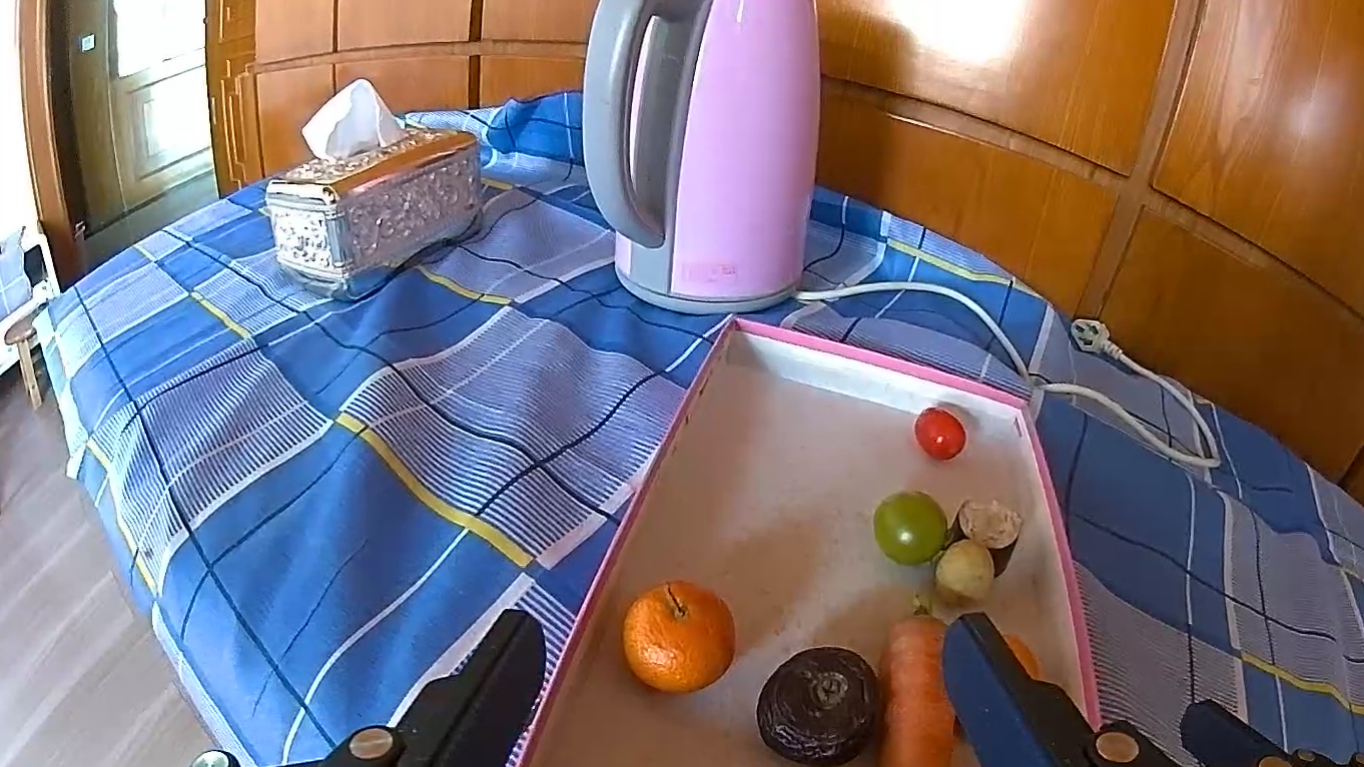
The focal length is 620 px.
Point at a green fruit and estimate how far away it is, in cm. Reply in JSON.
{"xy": [910, 527], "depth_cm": 25.3}
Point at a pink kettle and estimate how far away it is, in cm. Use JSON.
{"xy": [705, 47], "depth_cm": 30.6}
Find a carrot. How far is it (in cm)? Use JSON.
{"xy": [916, 748], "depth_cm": 17.5}
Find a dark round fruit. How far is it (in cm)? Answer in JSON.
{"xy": [822, 698], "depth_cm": 18.8}
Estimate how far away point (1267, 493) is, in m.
0.376
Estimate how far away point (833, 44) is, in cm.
47.0
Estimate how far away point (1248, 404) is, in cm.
46.0
